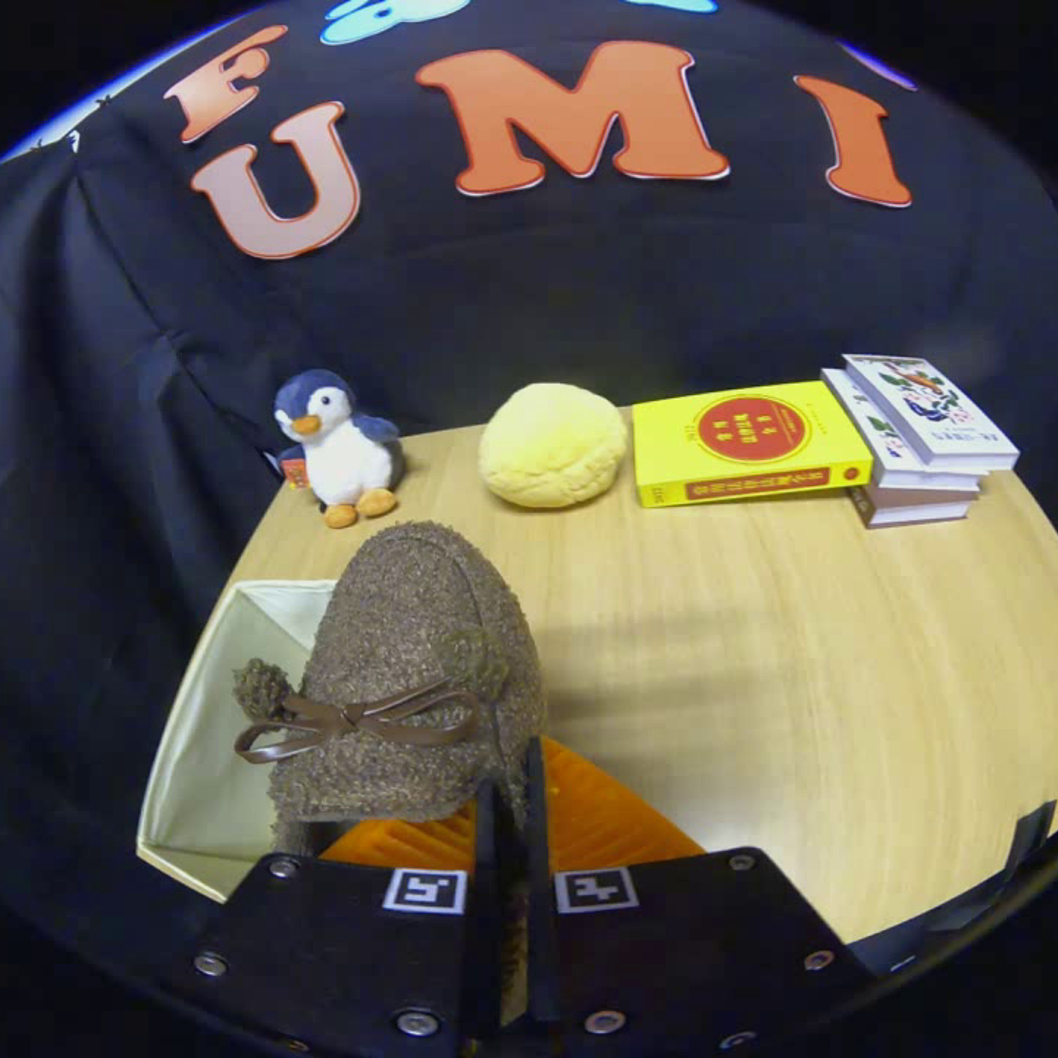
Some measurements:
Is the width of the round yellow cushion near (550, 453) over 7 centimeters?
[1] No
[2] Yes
[2] Yes
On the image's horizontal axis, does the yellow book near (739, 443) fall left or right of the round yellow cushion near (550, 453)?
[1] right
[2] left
[1] right
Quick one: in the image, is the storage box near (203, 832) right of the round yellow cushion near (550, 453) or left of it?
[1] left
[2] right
[1] left
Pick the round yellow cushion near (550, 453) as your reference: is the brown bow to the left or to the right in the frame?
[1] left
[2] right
[1] left
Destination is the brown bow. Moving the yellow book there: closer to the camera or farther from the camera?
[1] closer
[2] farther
[1] closer
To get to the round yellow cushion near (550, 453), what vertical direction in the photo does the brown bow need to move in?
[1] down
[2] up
[2] up
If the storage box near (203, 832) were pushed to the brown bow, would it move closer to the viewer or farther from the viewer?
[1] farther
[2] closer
[2] closer
